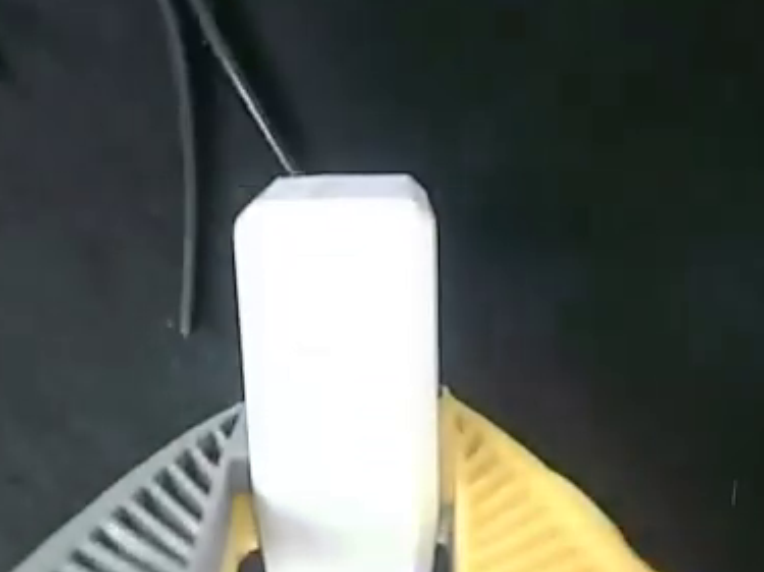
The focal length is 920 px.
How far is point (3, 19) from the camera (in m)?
0.149
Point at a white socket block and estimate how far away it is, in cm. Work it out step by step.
Location: (333, 249)
Endpoints: (247, 413), (436, 403)
Span in the image = √((436 − 247)² + (413 − 403)²) = 189 px
True span ≈ 2.2 cm
Distance from the camera = focal length × true span ÷ span in the image = 920 × 2.2 ÷ 189 = 10.7 cm
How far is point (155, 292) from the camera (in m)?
0.163
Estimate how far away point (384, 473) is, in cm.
10.6
